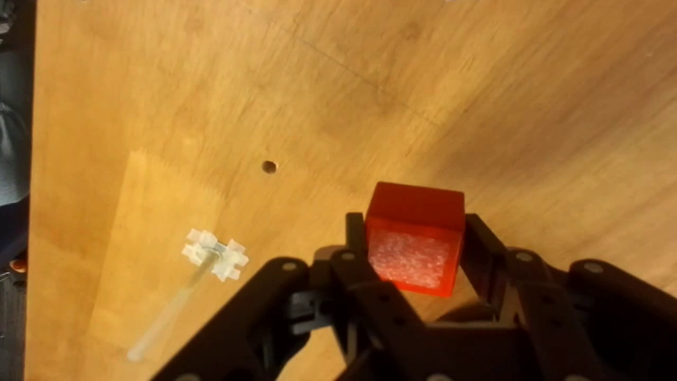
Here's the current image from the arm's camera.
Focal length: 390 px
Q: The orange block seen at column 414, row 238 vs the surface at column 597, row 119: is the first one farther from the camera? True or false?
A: false
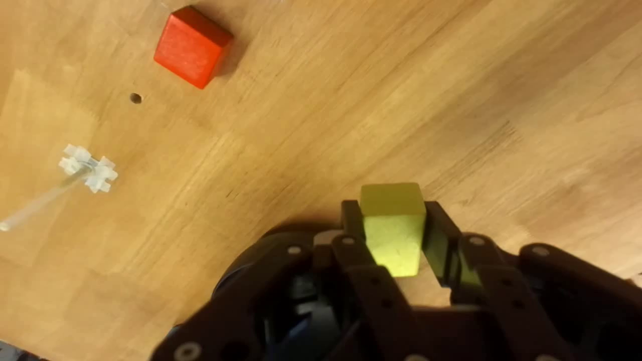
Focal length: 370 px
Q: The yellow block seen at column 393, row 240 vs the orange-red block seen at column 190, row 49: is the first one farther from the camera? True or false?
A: false
